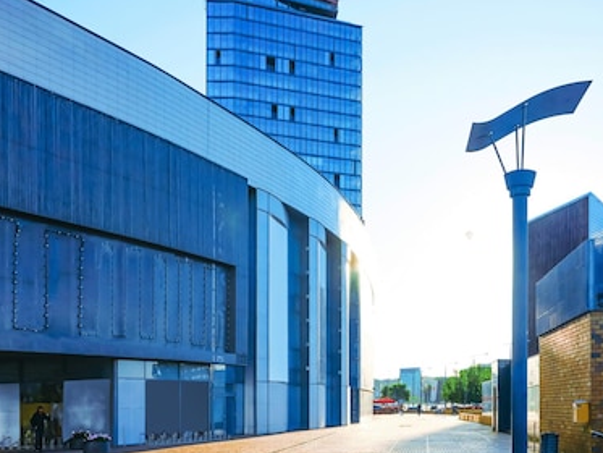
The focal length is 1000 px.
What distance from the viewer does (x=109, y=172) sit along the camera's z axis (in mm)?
36313

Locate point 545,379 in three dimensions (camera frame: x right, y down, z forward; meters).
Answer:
(6.28, 3.93, 25.91)

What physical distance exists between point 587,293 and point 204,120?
1121 inches

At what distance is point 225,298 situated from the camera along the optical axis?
46.5m

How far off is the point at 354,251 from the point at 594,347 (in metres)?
56.4

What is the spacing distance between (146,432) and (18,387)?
5.42m

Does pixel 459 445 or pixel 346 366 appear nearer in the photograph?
pixel 459 445

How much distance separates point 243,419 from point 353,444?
12124 mm

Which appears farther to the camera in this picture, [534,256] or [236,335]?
[534,256]

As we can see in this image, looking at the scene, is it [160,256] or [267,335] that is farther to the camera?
[267,335]

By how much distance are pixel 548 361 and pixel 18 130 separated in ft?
58.0

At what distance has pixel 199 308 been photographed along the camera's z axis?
43.4 metres

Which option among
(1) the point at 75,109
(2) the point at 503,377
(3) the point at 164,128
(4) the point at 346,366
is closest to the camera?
(1) the point at 75,109

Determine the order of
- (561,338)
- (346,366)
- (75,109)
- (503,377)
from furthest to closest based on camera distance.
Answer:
(346,366)
(503,377)
(75,109)
(561,338)

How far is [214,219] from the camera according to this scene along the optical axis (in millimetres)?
44715

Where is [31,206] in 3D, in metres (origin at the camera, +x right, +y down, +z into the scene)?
(-8.69, -0.65, 31.94)

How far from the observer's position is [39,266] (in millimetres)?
32827

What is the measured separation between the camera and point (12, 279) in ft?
103

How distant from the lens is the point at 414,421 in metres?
74.3

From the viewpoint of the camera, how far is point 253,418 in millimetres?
49217

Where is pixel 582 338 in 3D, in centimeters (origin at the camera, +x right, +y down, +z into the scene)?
(551, 221, 1978)

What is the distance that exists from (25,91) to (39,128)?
4.30ft

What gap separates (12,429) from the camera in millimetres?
35166
